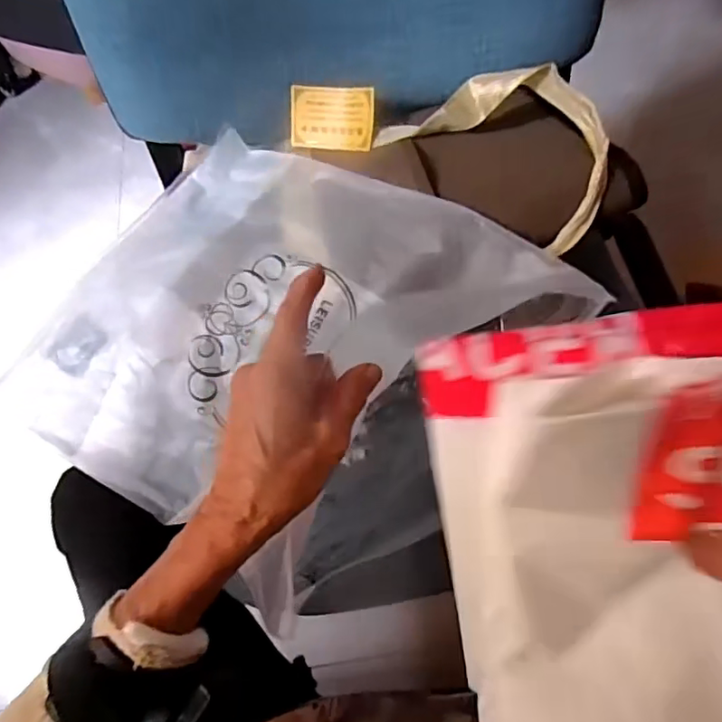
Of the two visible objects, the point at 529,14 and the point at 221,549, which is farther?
the point at 529,14

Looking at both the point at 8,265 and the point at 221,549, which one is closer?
the point at 221,549

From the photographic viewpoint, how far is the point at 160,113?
0.499 meters

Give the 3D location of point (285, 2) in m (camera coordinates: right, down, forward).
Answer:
(-0.065, -0.307, 0.468)

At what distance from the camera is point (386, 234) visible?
40.8 cm

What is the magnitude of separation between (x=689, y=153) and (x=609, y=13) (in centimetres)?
45.4

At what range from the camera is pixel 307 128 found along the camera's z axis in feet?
1.769

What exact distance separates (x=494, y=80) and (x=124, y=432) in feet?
1.371

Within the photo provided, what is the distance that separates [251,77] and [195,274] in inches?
7.91

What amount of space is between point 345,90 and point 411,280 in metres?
0.227

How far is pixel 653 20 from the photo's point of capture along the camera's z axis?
4.874ft

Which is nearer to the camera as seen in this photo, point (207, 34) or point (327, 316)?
point (327, 316)

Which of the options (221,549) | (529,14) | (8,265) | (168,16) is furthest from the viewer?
(8,265)

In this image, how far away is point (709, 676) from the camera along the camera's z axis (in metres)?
0.247

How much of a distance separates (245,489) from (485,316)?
21.7cm

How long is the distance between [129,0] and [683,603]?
1.798ft

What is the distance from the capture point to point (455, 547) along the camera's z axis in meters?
0.286

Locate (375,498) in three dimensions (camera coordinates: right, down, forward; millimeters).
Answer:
(11, 109, 433)

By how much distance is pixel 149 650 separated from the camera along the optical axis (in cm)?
24.1

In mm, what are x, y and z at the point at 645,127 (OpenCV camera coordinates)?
(832, -684, 1599)

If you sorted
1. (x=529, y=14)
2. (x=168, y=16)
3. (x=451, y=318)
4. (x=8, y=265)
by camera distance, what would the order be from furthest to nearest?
(x=8, y=265) > (x=529, y=14) > (x=168, y=16) > (x=451, y=318)

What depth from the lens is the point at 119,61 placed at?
464 mm

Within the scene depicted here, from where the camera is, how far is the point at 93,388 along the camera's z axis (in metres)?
0.454
